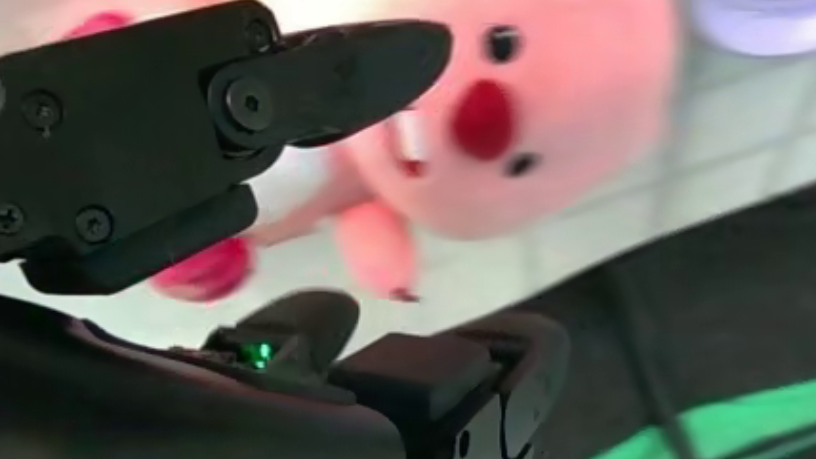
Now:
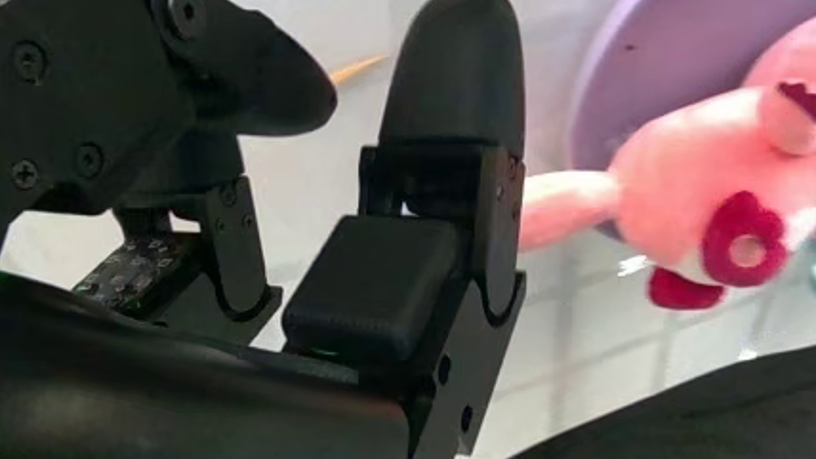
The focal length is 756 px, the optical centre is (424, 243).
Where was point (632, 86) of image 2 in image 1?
out of view
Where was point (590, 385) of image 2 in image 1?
[695, 191]
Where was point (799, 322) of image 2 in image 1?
out of view
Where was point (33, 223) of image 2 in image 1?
hidden
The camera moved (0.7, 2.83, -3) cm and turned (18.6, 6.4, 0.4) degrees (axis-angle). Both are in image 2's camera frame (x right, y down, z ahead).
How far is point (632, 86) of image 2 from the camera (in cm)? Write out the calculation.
Match in image 1: out of view, so can't triangulate
Depth by eye ≈ 34.7 cm
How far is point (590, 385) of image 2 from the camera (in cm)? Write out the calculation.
Match in image 1: (695, 191)
Lens distortion: small
Without the rotation = (695, 191) rotated by (-18.6, -6.4, -0.4) degrees = (609, 437)
Shift in y = 437 - 385 = 52 px
Pixels from centre = 437 - 243 = 194 px
Depth = (focal length * move down - pixels from centre * move ahead) / shift = (756 * 2.83 - 194 * (-3)) / 52 = (2139.48 - (-582)) / 52 = 2721.48 / 52 = 52.3 cm
